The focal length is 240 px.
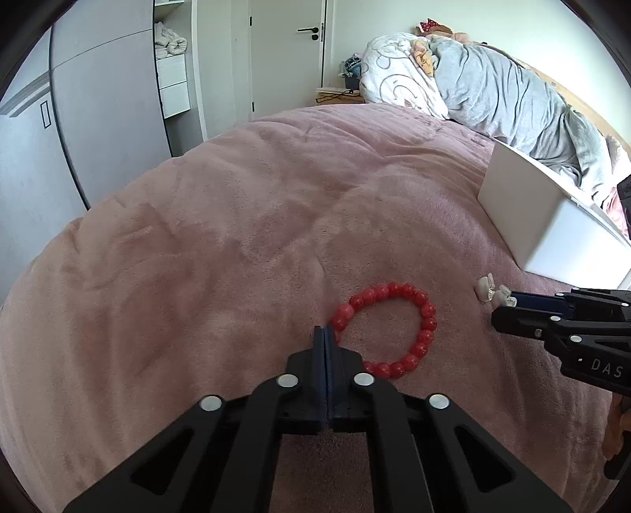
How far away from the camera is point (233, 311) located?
135 mm

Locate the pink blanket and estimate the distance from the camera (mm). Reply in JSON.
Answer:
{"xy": [236, 236], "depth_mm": 174}

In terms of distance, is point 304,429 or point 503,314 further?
point 503,314

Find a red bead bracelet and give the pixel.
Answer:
[424,315]

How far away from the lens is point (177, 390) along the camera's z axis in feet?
0.324

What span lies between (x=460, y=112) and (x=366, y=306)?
92.2cm

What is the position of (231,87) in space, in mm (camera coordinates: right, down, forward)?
(-800, -1720, 1653)

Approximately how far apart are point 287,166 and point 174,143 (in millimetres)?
1746

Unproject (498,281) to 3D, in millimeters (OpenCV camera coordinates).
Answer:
(160, 8, 172)

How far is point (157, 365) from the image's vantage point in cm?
10.5

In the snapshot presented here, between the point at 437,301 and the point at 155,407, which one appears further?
the point at 437,301

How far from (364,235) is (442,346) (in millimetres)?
101

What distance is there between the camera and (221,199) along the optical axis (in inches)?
7.67

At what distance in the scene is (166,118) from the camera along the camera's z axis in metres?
1.004

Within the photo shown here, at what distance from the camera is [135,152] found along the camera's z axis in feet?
2.980

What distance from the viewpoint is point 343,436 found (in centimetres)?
9.4

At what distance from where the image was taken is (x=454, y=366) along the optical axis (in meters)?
0.126

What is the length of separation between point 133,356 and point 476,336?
219 millimetres

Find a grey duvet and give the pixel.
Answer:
(512,99)

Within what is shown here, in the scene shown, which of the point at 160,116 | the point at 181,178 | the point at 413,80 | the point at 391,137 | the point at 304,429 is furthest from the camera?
the point at 160,116
